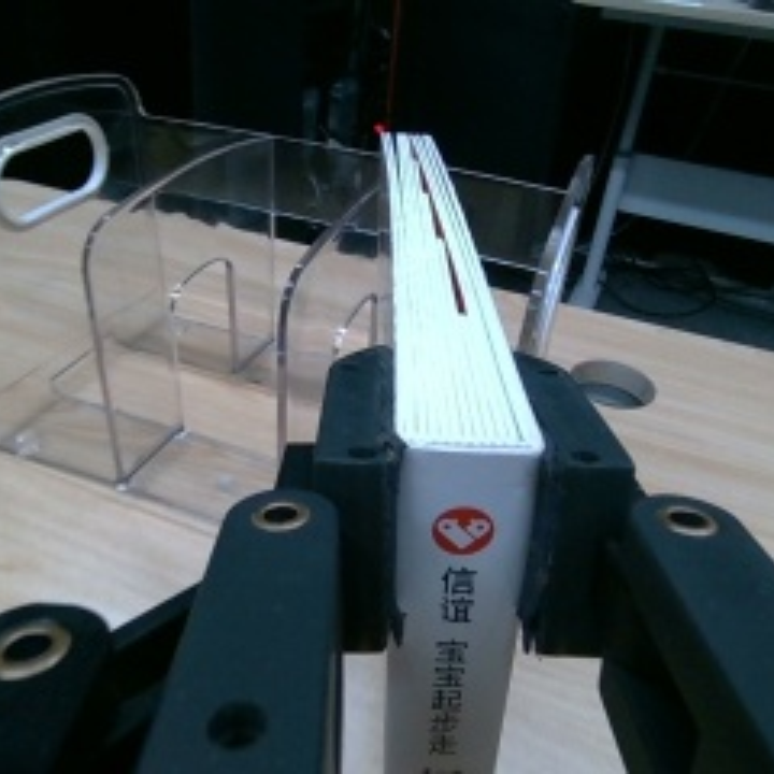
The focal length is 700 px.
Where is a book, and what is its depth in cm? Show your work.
Position in the image: (466, 427)
Opposite edges: (403, 453), (538, 452)
Size in pixels = √((538 - 403)² + (453 - 452)²) = 135 px
Actual size ≈ 1.5 cm
Depth = focal length × actual size / size in pixels = 700 × 1.5 / 135 = 7.8 cm
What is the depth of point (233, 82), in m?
1.695
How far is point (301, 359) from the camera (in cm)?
25.4
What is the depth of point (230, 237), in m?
0.342
